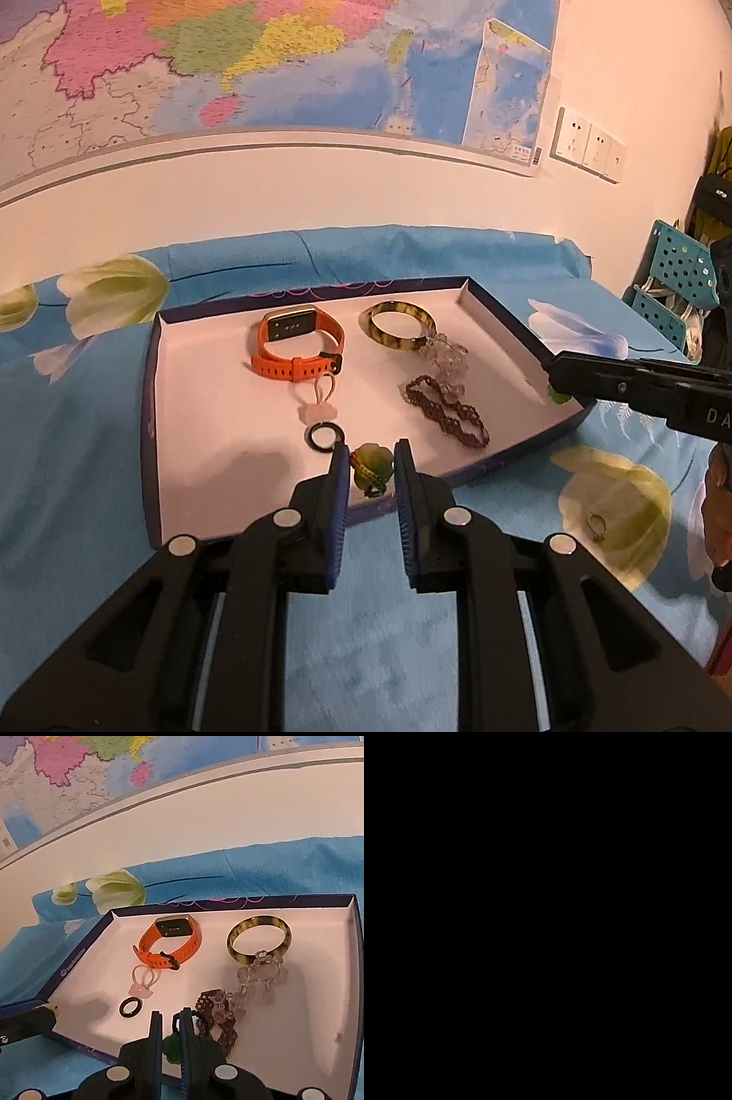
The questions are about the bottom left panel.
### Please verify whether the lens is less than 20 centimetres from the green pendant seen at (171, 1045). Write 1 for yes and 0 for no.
1

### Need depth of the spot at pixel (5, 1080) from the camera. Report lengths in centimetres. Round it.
The distance from the camera to the spot at pixel (5, 1080) is 22 centimetres.

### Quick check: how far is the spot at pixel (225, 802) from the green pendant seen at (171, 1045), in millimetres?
Between the spot at pixel (225, 802) and the green pendant seen at (171, 1045), the distance is 300 millimetres.

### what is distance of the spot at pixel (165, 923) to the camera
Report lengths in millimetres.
The z-distance from the camera to the spot at pixel (165, 923) is 309 millimetres.

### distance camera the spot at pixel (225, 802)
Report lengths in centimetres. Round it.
Relative to the camera, the spot at pixel (225, 802) sits at a depth of 33 centimetres.

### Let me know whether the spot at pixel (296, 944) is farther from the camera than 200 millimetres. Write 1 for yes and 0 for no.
1

